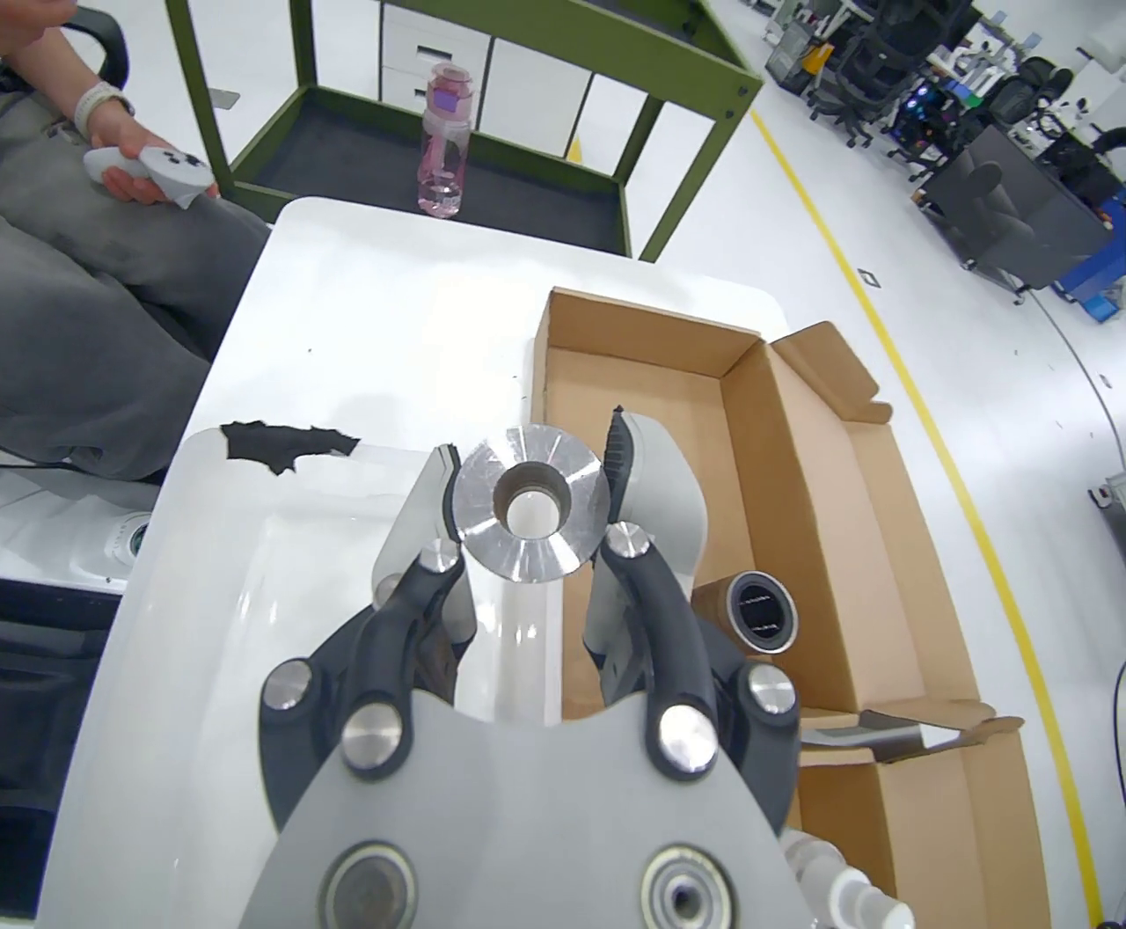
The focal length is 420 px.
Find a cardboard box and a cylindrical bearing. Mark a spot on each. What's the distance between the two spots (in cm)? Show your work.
Cardboard box: pixel (787, 443), depth ≈ 35.3 cm
Cylindrical bearing: pixel (581, 504), depth ≈ 11.3 cm
Offset in the image plane ≈ 19.5 cm
Depth offset = 35.3 - 11.3 = 24.0 cm
Straight-line distance = √(offset in the image plane² + depth offset²) = √(19.5² + 24.0²) = 30.9 cm
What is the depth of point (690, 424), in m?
0.413
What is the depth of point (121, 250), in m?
0.436
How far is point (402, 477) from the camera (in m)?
0.245
